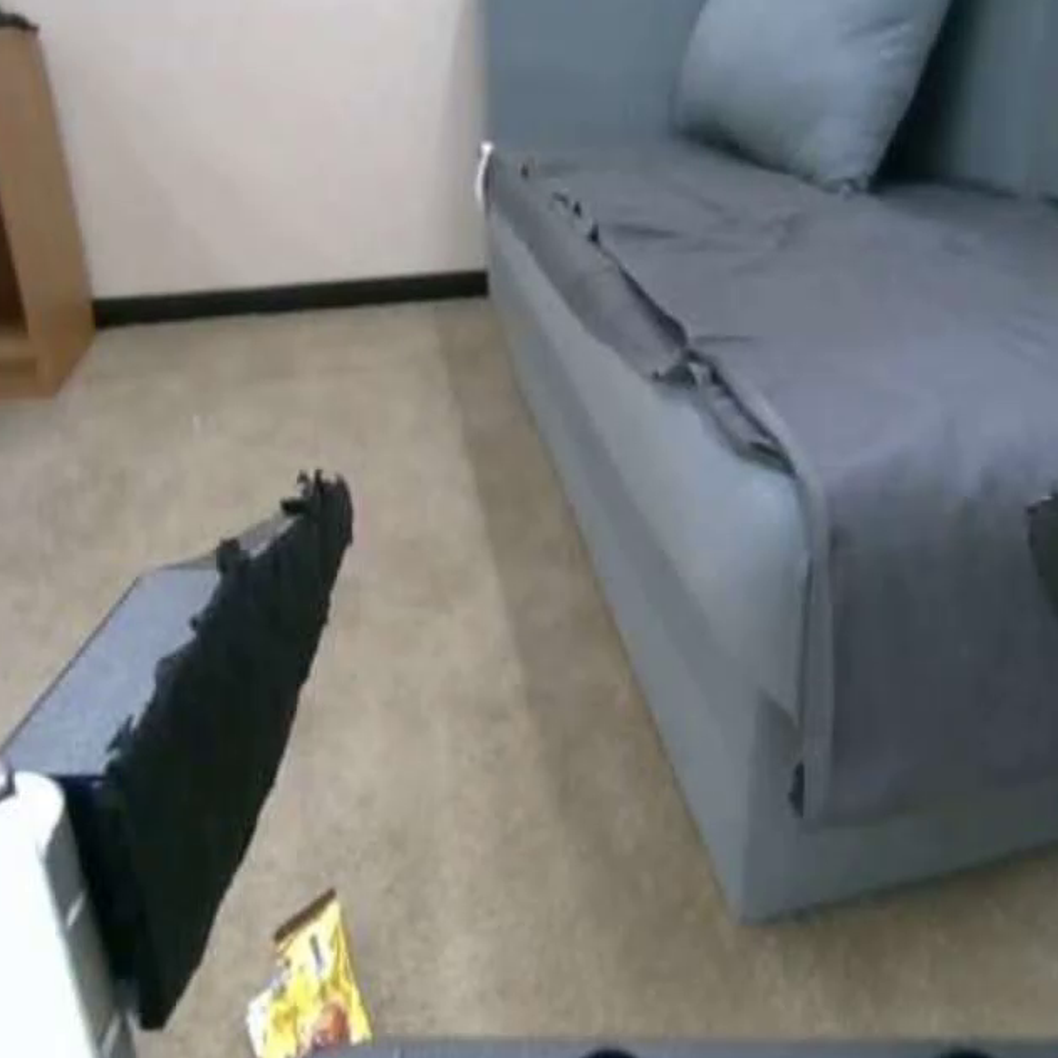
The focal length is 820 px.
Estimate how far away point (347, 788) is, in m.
0.757
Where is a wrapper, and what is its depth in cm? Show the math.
Position in the image: (309, 988)
Edges: (252, 999), (354, 972)
Apparent size = sqrt((354 - 252)^2 + (999 - 972)^2) = 106 px
Actual size: about 7.6 cm
Distance = focal length * actual size / apparent size = 820 * 7.6 / 106 = 58.8 cm
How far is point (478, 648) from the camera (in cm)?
92.1
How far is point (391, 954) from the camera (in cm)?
62.9
